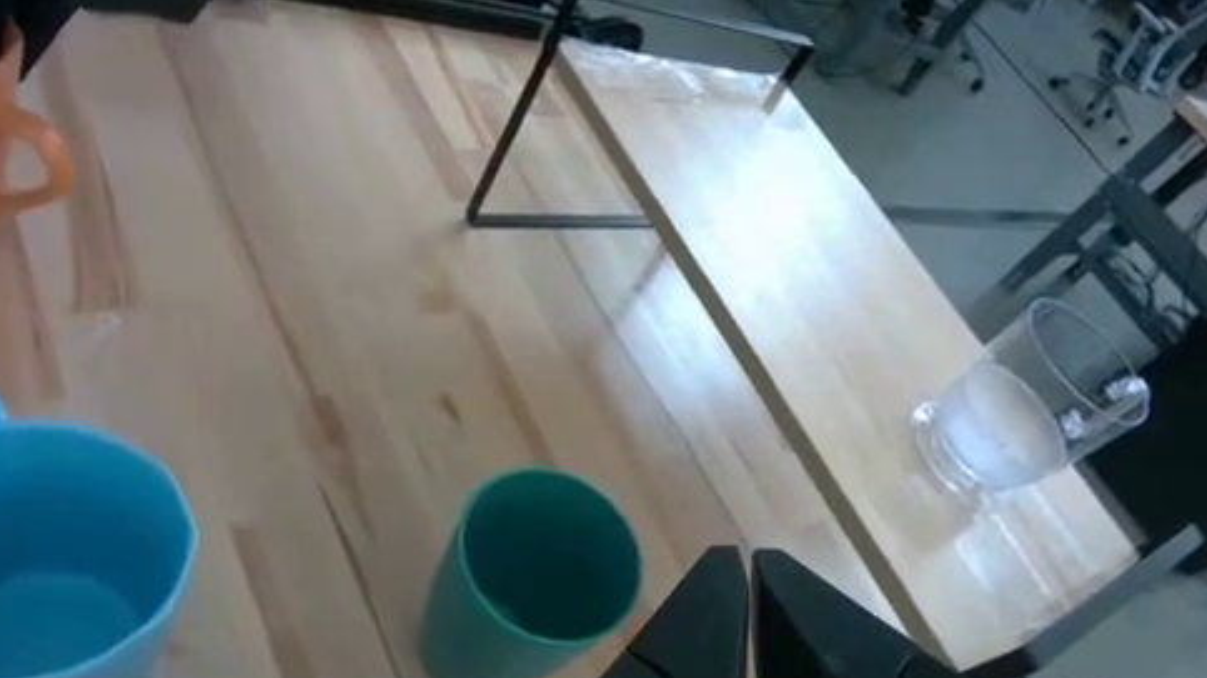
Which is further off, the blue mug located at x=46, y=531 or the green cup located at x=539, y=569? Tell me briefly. I think the green cup.
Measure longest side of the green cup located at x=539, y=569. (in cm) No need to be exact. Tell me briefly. I'd put the green cup located at x=539, y=569 at 11 centimetres.
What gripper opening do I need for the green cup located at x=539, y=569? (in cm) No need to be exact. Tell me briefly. Just about 7 centimetres.
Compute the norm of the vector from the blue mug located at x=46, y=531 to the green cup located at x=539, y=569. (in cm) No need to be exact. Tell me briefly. They're about 19 centimetres apart.
